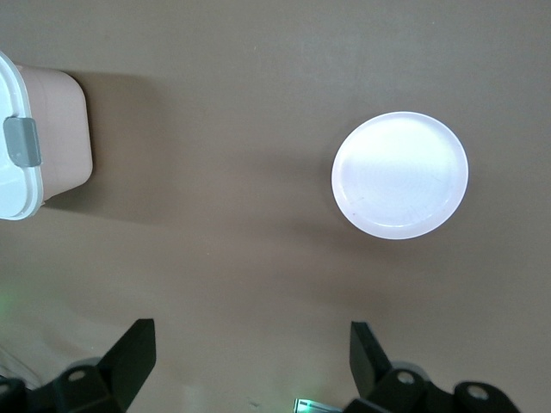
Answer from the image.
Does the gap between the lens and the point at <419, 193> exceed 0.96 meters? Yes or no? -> no
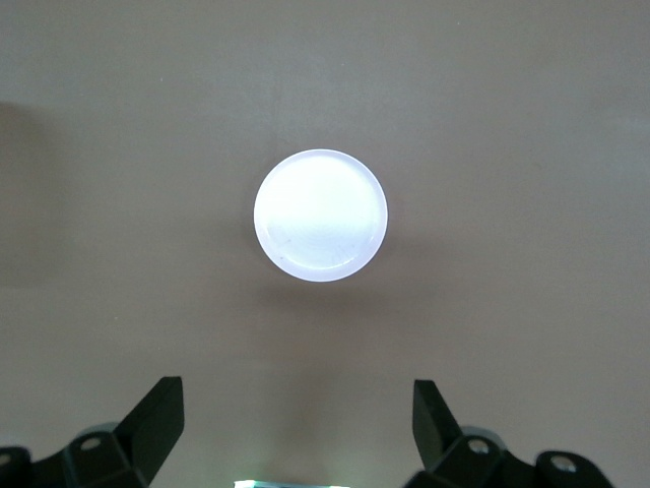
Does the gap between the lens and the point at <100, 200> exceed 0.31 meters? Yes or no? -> yes
